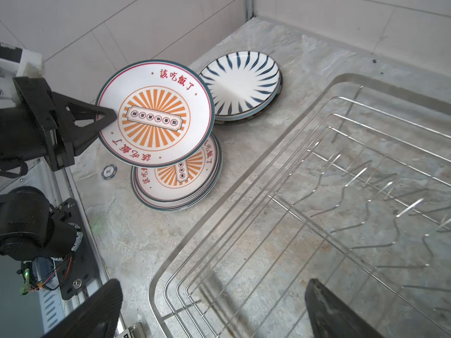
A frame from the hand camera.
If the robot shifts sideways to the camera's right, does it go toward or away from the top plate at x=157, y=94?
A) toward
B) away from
B
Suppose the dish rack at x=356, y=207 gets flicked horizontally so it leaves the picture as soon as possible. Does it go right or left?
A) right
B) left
A
